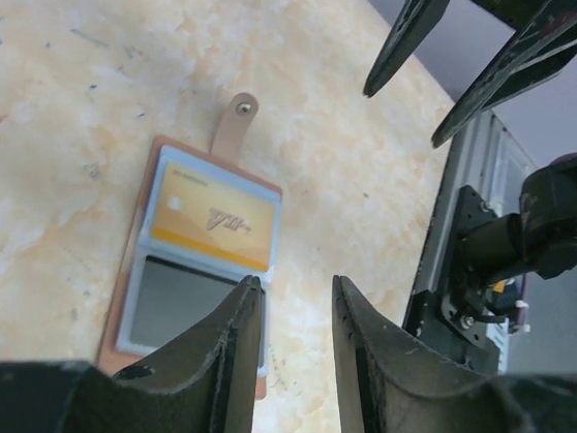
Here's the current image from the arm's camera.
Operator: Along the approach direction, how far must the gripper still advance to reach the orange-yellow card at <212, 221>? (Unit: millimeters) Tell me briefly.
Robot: About 112 mm along the axis.
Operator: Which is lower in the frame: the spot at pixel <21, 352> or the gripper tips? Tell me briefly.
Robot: The spot at pixel <21, 352> is lower in the frame.
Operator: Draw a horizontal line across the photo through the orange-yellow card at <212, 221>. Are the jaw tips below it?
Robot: Yes.
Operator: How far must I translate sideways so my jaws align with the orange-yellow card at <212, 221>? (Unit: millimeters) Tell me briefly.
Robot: It's 55 mm to the left.
